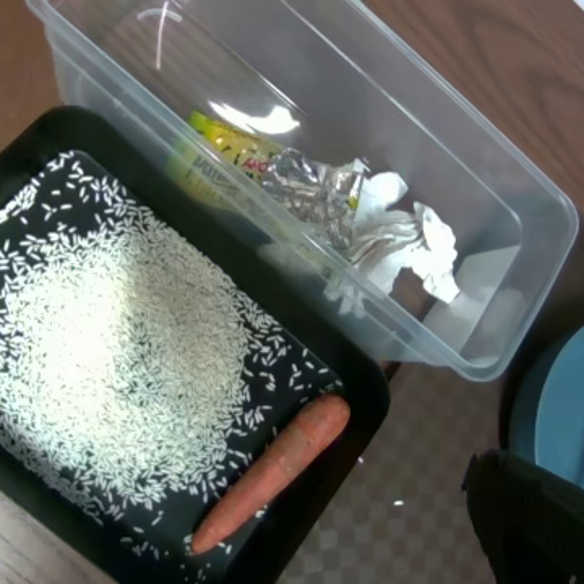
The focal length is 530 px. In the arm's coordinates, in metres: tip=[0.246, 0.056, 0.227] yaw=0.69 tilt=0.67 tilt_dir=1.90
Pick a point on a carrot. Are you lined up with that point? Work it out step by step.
Carrot: at (310, 432)
Spot straight below the gripper: (108, 410)
Gap right in the picture: about 0.119 m
Gap up in the picture: about -0.013 m
Picture right, in the arm's axes = (cos(yaw), sin(yaw)) = (cos(0.69), sin(0.69)) = (0.771, 0.637)
Picture up, in the arm's axes = (-sin(yaw), cos(yaw)) = (-0.637, 0.771)
Move = gap right * picture right + gap up * picture up = 0.119 * (0.771, 0.637) + (-0.013) * (-0.637, 0.771) = (0.100, 0.066) m
Goal = tip + move = (0.246, 0.056) + (0.100, 0.066) = (0.346, 0.122) m
Distance to move = sqrt(0.100^2 + 0.066^2) = 0.120 m
Lined up (within 0.02 m)? 0.120 >= 0.02, so no
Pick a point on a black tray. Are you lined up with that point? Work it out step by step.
Black tray: at (68, 130)
Spot straight below the gripper: (108, 410)
Gap right in the picture: about -0.032 m
Gap up in the picture: about 0.167 m
Picture right, in the arm's axes = (cos(yaw), sin(yaw)) = (cos(0.69), sin(0.69)) = (0.771, 0.637)
Picture up, in the arm's axes = (-sin(yaw), cos(yaw)) = (-0.637, 0.771)
Move = gap right * picture right + gap up * picture up = -0.032 * (0.771, 0.637) + 0.167 * (-0.637, 0.771) = (-0.131, 0.108) m
Goal = tip + move = (0.246, 0.056) + (-0.131, 0.108) = (0.115, 0.164) m
Distance to move = sqrt((-0.131)^2 + 0.108^2) = 0.170 m
Lined up (within 0.02 m)? 0.170 >= 0.02, so no
